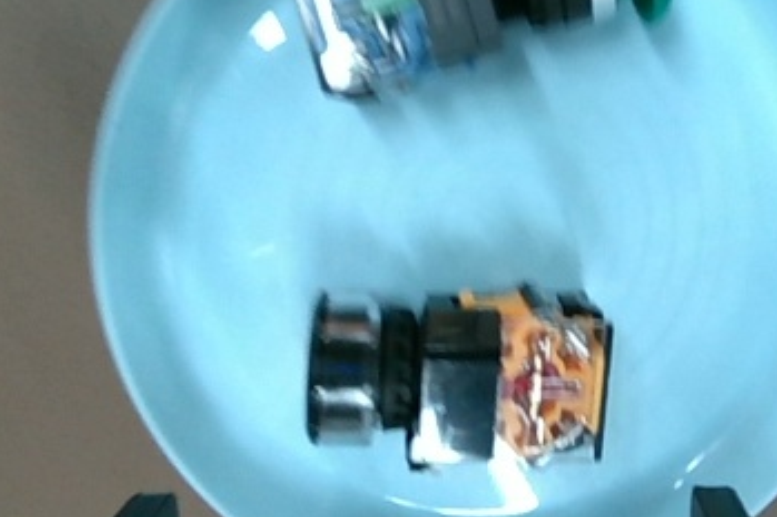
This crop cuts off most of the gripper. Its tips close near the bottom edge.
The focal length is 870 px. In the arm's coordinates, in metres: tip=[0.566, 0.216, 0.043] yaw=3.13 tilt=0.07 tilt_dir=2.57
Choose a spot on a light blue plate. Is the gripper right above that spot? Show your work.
Light blue plate: pixel (689, 166)
Spot straight below the gripper: (441, 451)
Error right in the picture ~ 0.063 m
Error up in the picture ~ 0.058 m
Picture right, in the arm's axes = (cos(yaw), sin(yaw)) = (cos(3.13), sin(3.13)) = (-1.000, 0.012)
Picture up, in the arm's axes = (-sin(yaw), cos(yaw)) = (-0.012, -1.000)
Move = error right * picture right + error up * picture up = 0.063 * (-1.000, 0.012) + 0.058 * (-0.012, -1.000) = (-0.064, -0.057) m
Goal = tip + move = (0.566, 0.216) + (-0.064, -0.057) = (0.502, 0.159) m
Distance to move = sqrt((-0.064)**2 + (-0.057)**2) = 0.086 m
Lined up (within 0.02 m)? 0.086 >= 0.02, so no
